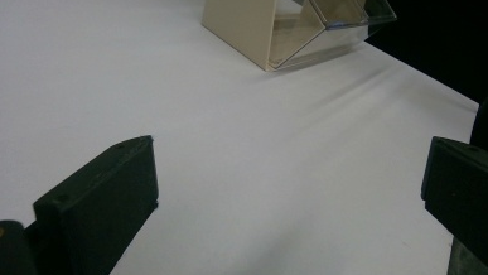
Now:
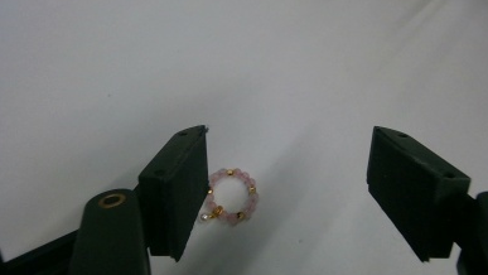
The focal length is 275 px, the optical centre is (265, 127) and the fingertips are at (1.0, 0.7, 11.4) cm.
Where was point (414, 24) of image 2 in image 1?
[330, 107]
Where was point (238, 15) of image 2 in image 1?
[159, 89]
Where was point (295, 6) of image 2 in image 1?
[217, 86]
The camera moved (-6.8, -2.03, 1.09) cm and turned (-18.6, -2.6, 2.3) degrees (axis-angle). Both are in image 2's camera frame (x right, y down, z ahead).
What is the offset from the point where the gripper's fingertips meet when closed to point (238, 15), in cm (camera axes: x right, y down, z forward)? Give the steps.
Same point in image 1: (159, 89)
Lens distortion: small
Corrected for the turn = (159, 89) rotated by (18.6, 2.6, -2.3) degrees = (160, -4)
Disparity in x = 160 - 238 = -78 px
Pixels from centre = 160 - 265 = -105 px
Depth = (focal length * move right - pixels from centre * move ahead) / disparity = (275 * (-6.8) - (-105) * 1.09) / (-78) = (-1870 - (-114.45)) / (-78) = -1755.55 / (-78) = 22.5 cm
Right of the camera = (x - centre x) * depth / focal length = (238 - 265) * 22.5 / 275 = -2.2 cm
Down from the camera = (y - centre y) * depth / focal length = (15 - 127) * 22.5 / 275 = -9.2 cm
Offset = (right, down, depth) - fingertips = (-2.2, -9.2, 22.5) - (1.0, 0.7, 11.4) = (-3.2, -9.9, 11.1) cm
Is that point where the fingertips would close? no
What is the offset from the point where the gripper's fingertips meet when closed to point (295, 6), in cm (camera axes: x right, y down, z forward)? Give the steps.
Same point in image 1: (217, 86)
Lens distortion: small
Corrected for the turn = (217, 86) rotated by (18.6, 2.6, -2.3) degrees = (222, -11)
Disparity in x = 222 - 295 = -73 px
Pixels from centre = 222 - 265 = -43 px
Depth = (focal length * move right - pixels from centre * move ahead) / disparity = (275 * (-6.8) - (-43) * 1.09) / (-73) = (-1870 - (-46.87)) / (-73) = -1823.13 / (-73) = 25.0 cm
Right of the camera = (x - centre x) * depth / focal length = (295 - 265) * 25.0 / 275 = 2.7 cm
Down from the camera = (y - centre y) * depth / focal length = (6 - 127) * 25.0 / 275 = -11.0 cm
Offset = (right, down, depth) - fingertips = (2.7, -11.0, 25.0) - (1.0, 0.7, 11.4) = (1.7, -11.7, 13.6) cm
Is that point where the fingertips would close? no
